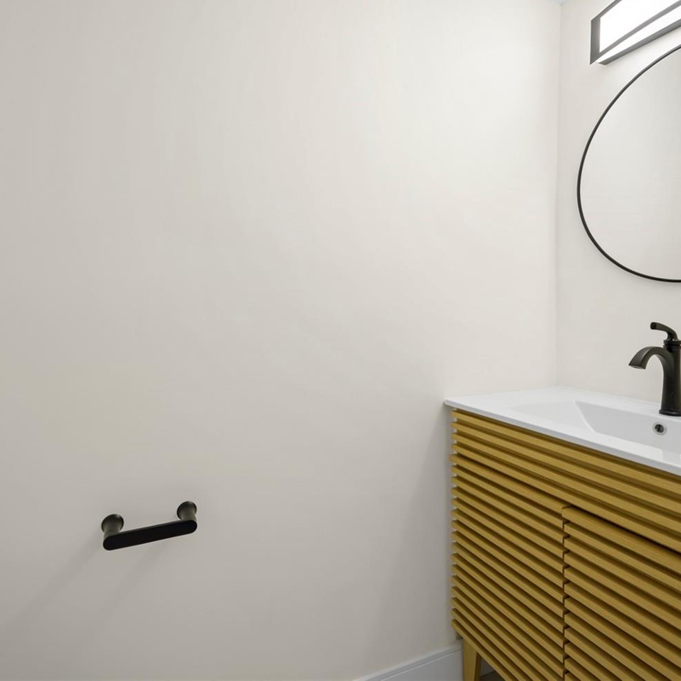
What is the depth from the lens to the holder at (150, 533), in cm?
92.1
